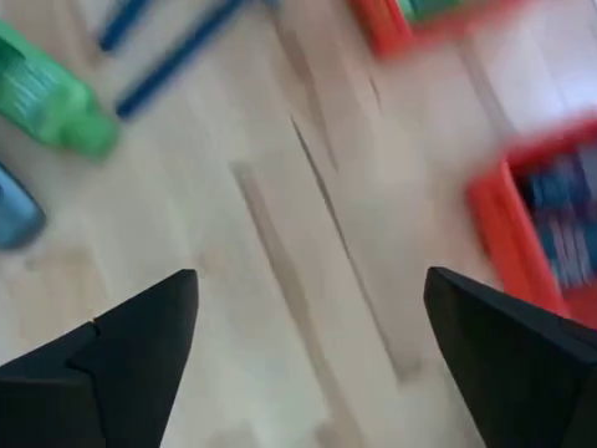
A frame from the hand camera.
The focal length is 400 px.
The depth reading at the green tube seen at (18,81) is 7.4 inches.
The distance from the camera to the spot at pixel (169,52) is 8.9 inches.
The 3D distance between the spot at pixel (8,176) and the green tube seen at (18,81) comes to 1.8 inches.
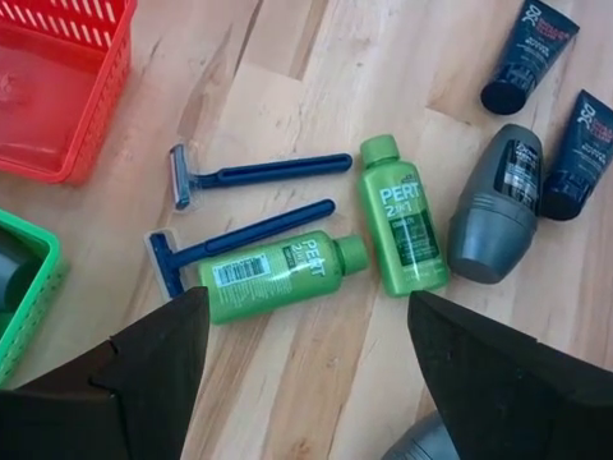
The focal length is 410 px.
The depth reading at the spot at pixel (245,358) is 9.7 inches.
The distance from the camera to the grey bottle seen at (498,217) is 9.7 inches.
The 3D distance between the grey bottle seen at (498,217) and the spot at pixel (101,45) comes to 10.2 inches.
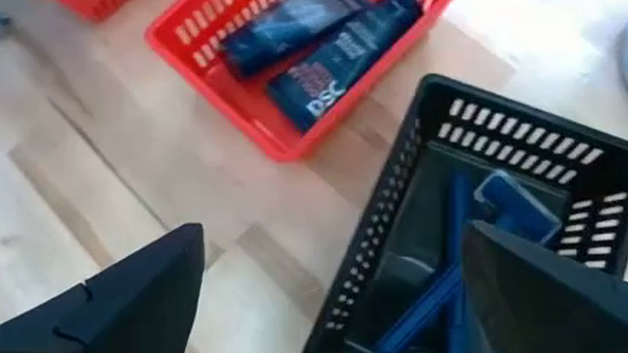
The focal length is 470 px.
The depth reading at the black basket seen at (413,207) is 10.6 inches.
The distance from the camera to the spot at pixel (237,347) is 10.2 inches.
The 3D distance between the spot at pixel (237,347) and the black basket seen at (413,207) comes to 4.9 inches.
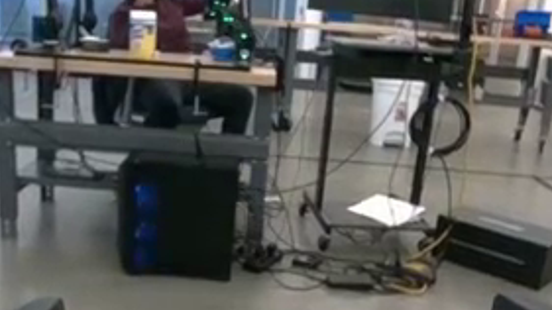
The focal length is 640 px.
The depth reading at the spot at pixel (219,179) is 78.7 inches.
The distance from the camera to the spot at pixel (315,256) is 87.5 inches.
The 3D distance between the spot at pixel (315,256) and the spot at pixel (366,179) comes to 40.5 inches.
